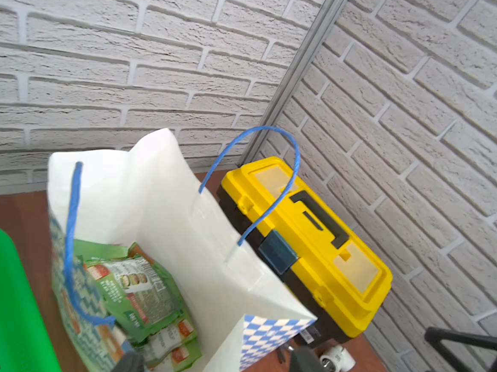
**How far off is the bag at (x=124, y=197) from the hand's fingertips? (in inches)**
I estimate 13.2 inches.

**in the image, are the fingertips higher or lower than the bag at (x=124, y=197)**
The fingertips are lower in the image.

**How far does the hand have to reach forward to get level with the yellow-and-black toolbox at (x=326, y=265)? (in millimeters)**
That'd be 327 millimeters.

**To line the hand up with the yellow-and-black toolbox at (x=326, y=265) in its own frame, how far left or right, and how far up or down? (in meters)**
It's 0.184 meters to the right and 0.237 meters down in the gripper's frame.

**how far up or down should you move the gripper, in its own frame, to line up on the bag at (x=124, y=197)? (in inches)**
The up/down move of the end effector in its own frame that lines it up with the bag at (x=124, y=197) is 3.8 inches down.

